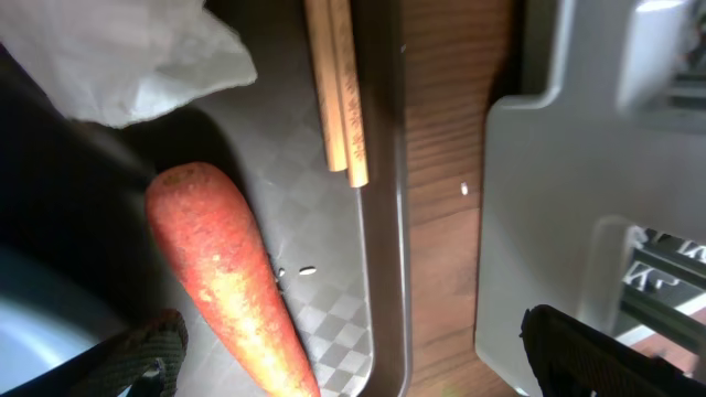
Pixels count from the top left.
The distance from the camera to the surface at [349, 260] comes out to 161 millimetres.
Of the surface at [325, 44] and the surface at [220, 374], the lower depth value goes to the surface at [325, 44].
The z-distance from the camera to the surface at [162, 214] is 100 millimetres.
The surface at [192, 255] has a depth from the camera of 103 millimetres.
